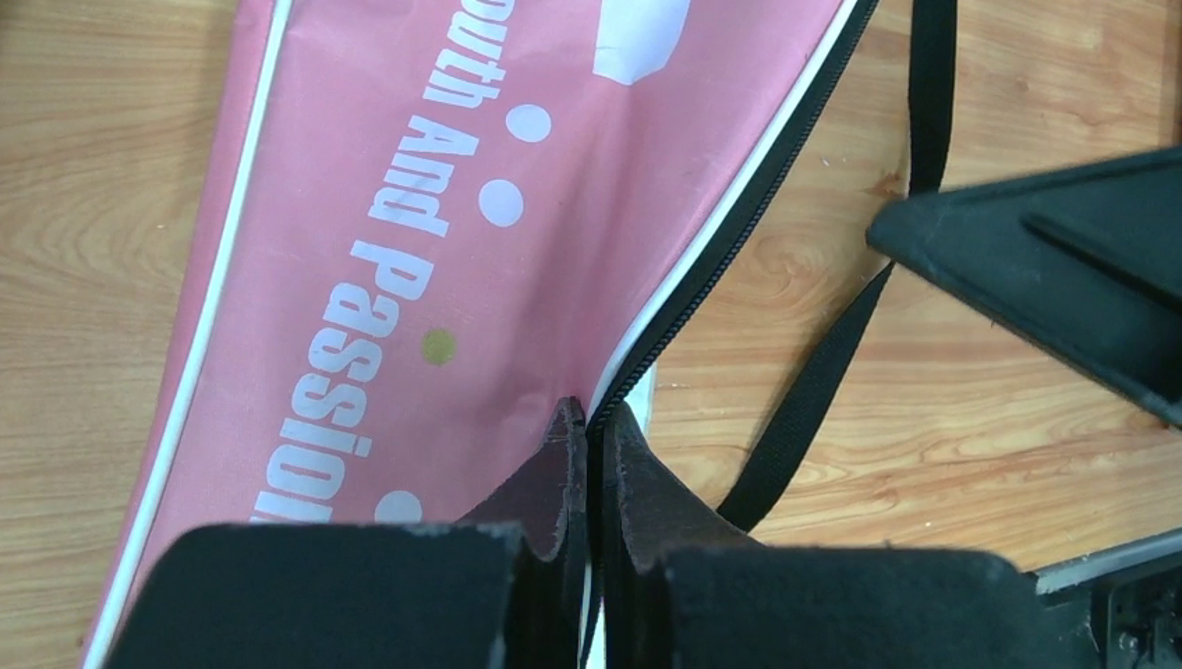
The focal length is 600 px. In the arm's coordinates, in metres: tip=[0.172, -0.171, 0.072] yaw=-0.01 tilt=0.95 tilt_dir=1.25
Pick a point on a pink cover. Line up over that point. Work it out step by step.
Pink cover: pixel (506, 142)
Spot straight below the gripper: (521, 388)
Gap right in the picture ~ -0.012 m
Gap up in the picture ~ 0.078 m
Picture right, in the arm's axes = (cos(yaw), sin(yaw)) = (cos(-0.01), sin(-0.01)) = (1.000, -0.010)
Picture up, in the arm's axes = (-sin(yaw), cos(yaw)) = (0.010, 1.000)
Move = gap right * picture right + gap up * picture up = -0.012 * (1.000, -0.010) + 0.078 * (0.010, 1.000) = (-0.011, 0.078) m
Target = tip + move = (0.172, -0.171) + (-0.011, 0.078) = (0.161, -0.093) m
Distance to move = sqrt((-0.011)**2 + 0.078**2) = 0.079 m
Lined up before the move (within 0.02 m)? 0.079 >= 0.02, so no
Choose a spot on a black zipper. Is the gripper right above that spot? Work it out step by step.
Black zipper: pixel (736, 229)
Spot straight below the gripper: (521, 388)
Gap right in the picture ~ 0.023 m
Gap up in the picture ~ 0.042 m
Picture right, in the arm's axes = (cos(yaw), sin(yaw)) = (cos(-0.01), sin(-0.01)) = (1.000, -0.010)
Picture up, in the arm's axes = (-sin(yaw), cos(yaw)) = (0.010, 1.000)
Move = gap right * picture right + gap up * picture up = 0.023 * (1.000, -0.010) + 0.042 * (0.010, 1.000) = (0.023, 0.042) m
Target = tip + move = (0.172, -0.171) + (0.023, 0.042) = (0.195, -0.129) m
Distance to move = sqrt(0.023**2 + 0.042**2) = 0.048 m
Lined up (within 0.02 m)? 0.048 >= 0.02, so no
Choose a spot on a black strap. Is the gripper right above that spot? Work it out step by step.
Black strap: pixel (777, 453)
Spot straight below the gripper: (521, 388)
Gap right in the picture ~ 0.112 m
Gap up in the picture ~ -0.031 m
Picture right, in the arm's axes = (cos(yaw), sin(yaw)) = (cos(-0.01), sin(-0.01)) = (1.000, -0.010)
Picture up, in the arm's axes = (-sin(yaw), cos(yaw)) = (0.010, 1.000)
Move = gap right * picture right + gap up * picture up = 0.112 * (1.000, -0.010) + (-0.031) * (0.010, 1.000) = (0.112, -0.032) m
Target = tip + move = (0.172, -0.171) + (0.112, -0.032) = (0.284, -0.203) m
Distance to move = sqrt(0.112**2 + (-0.032)**2) = 0.116 m
Lined up (within 0.02 m)? 0.116 >= 0.02, so no
